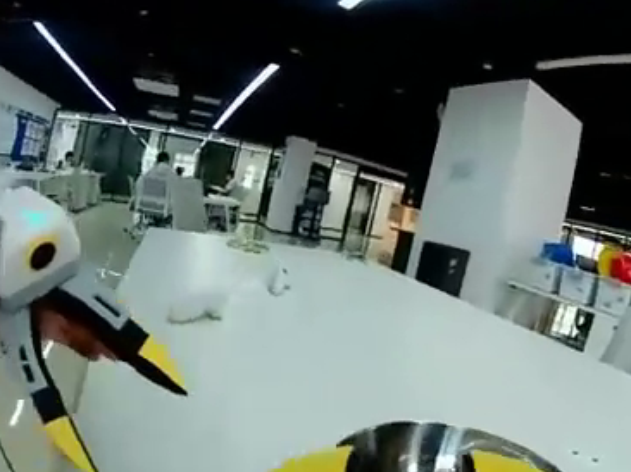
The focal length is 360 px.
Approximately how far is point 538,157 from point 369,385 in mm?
2969

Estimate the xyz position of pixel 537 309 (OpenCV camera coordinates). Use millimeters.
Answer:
(1894, 618, 2666)

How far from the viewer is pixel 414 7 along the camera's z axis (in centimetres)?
246.8

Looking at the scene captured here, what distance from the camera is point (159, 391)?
39.4 cm

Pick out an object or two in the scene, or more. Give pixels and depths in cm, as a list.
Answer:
- bowl [443,436]: 25.6 cm
- white pillar [504,192]: 260.3 cm

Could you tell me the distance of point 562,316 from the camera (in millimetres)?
2454

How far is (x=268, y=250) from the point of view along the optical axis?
1593 millimetres

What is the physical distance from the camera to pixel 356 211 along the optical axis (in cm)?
507.5

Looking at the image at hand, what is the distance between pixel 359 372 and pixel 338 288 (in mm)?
601

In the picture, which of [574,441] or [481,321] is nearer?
[574,441]

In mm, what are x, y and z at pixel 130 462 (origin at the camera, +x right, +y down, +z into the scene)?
(-191, 197, 261)

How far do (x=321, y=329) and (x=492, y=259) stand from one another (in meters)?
2.297

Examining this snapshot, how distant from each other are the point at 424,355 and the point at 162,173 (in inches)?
177.77

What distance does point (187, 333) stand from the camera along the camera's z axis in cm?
58.6

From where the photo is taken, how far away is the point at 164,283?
81.9 centimetres

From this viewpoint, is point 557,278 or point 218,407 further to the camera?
point 557,278

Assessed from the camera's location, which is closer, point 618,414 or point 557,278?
point 618,414

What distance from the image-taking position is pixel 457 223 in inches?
118.11
